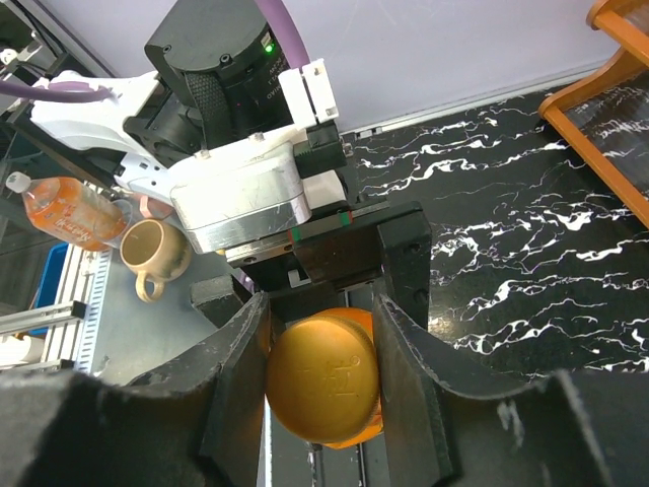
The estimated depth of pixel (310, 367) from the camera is 12 cm.
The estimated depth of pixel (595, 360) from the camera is 46 cm.
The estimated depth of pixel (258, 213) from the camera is 13 cm.
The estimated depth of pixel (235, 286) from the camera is 18 cm.
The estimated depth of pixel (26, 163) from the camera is 206 cm.
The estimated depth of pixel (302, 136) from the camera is 14 cm.
